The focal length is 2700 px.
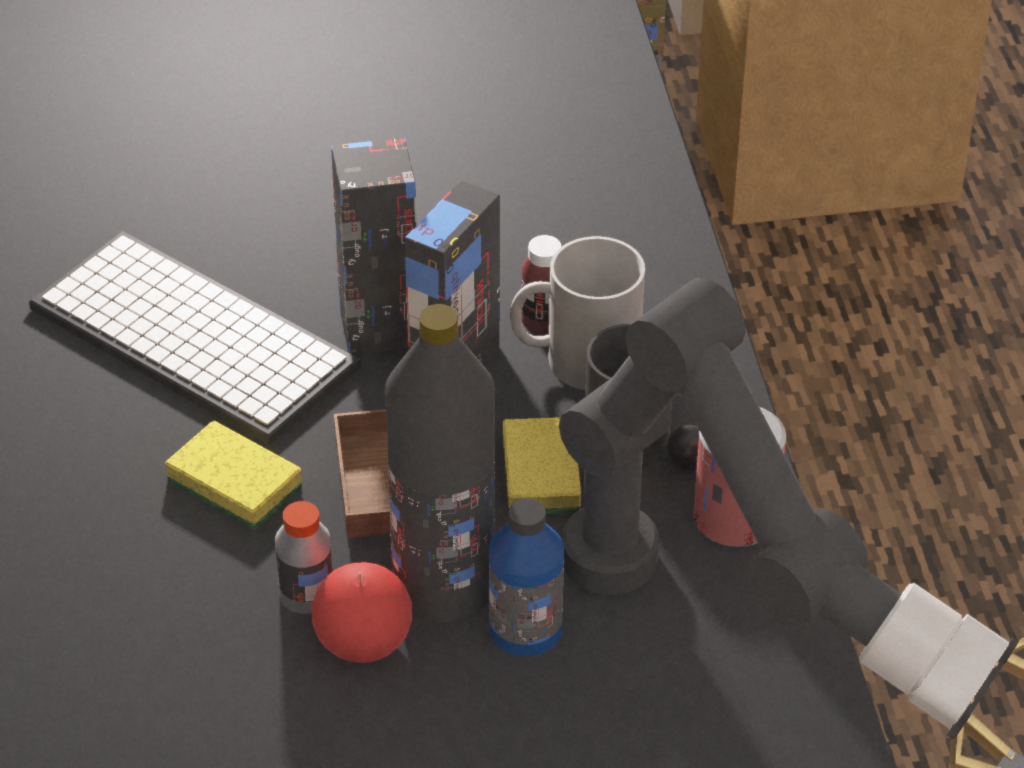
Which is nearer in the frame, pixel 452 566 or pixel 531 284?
pixel 452 566

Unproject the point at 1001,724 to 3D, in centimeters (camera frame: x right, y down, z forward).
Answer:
(58.1, 40.4, 320.9)

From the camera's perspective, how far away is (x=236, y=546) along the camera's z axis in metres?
2.358

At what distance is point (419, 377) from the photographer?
83.80 inches

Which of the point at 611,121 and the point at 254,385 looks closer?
the point at 254,385

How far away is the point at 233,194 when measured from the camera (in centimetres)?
270.2

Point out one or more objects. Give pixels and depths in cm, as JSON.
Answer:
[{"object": "sponge", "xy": [234, 475], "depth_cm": 238.7}]

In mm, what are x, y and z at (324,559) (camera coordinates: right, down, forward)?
(-157, 147, 2269)

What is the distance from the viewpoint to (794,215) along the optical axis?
3865mm

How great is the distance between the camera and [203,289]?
257.4cm

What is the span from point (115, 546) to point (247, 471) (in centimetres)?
13.3

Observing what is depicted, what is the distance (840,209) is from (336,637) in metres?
1.821

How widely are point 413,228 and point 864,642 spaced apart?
63.2cm

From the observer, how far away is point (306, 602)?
2.293 metres

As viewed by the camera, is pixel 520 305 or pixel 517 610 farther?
pixel 520 305

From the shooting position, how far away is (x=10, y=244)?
2.646 m

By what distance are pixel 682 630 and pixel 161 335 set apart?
587mm

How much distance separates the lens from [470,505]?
2207 mm
